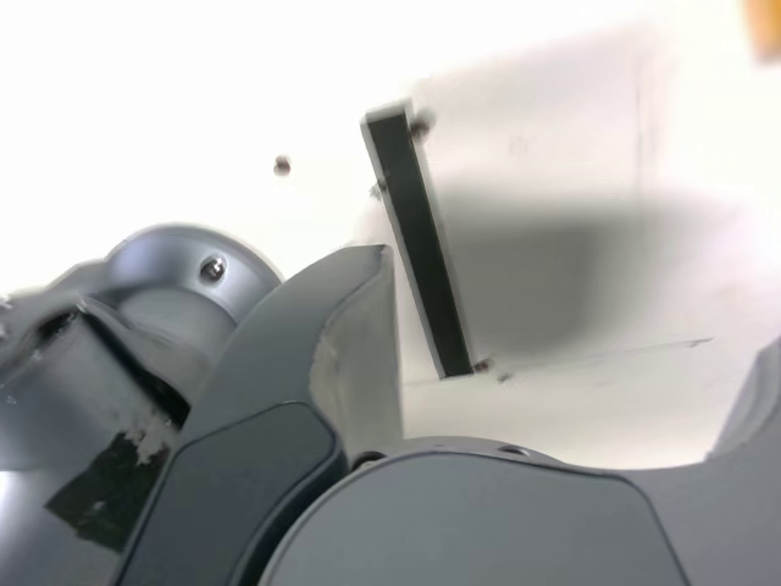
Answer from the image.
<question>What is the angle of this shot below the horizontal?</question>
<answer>57 deg</answer>
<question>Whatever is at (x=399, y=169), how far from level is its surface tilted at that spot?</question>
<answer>0 deg</answer>
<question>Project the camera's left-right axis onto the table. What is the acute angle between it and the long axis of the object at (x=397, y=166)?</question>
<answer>74 deg</answer>
